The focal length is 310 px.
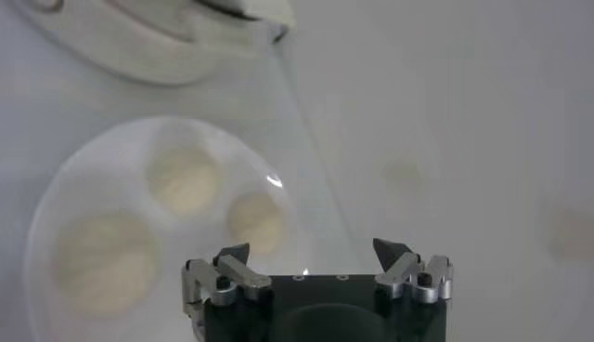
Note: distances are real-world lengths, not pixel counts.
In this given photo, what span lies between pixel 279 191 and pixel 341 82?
252 mm

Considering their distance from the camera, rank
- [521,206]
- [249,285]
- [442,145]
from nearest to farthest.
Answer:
[249,285] → [521,206] → [442,145]

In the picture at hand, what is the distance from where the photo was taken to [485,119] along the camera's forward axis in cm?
42.9

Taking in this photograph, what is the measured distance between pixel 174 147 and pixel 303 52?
1.205 ft

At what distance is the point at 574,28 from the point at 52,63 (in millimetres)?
591

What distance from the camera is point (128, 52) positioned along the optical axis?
314 millimetres

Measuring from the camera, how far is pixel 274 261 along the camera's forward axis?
41.5 centimetres

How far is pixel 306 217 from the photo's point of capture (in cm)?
50.9

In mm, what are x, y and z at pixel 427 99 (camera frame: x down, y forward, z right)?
(-120, 476, 200)

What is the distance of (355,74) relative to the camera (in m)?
0.547

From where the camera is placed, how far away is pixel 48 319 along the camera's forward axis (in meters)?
0.221

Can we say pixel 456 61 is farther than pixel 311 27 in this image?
No

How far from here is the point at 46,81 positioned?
0.979 ft

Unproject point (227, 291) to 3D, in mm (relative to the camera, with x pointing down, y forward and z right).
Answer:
(54, 145, -34)

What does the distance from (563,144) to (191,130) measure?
0.463m

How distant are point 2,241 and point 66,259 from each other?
4.5 centimetres

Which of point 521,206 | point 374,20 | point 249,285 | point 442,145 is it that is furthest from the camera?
point 374,20

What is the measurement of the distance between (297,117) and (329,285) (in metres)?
0.479

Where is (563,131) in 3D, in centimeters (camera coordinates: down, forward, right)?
(-5.6, 37.8, 33.0)

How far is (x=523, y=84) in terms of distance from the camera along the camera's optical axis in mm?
399

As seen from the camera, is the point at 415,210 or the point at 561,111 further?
the point at 415,210

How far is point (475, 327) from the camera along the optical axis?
46.0 cm

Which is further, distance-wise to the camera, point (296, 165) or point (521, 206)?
point (296, 165)
